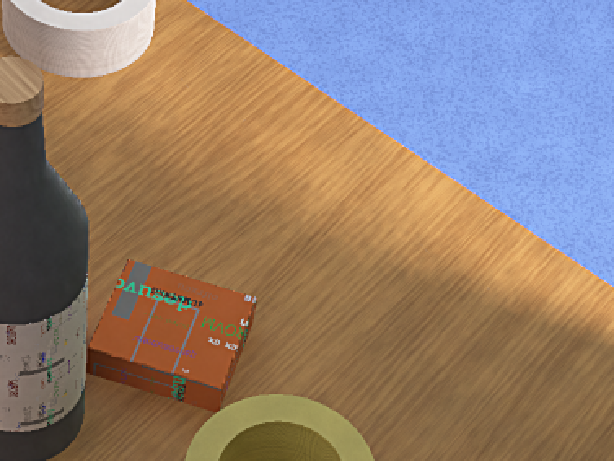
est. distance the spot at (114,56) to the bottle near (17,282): 37 centimetres
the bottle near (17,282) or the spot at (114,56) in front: the bottle near (17,282)
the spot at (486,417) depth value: 109 centimetres
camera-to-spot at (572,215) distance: 237 centimetres
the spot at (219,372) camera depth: 105 centimetres
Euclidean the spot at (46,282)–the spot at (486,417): 33 centimetres
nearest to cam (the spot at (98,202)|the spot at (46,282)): the spot at (46,282)
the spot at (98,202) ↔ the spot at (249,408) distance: 22 centimetres
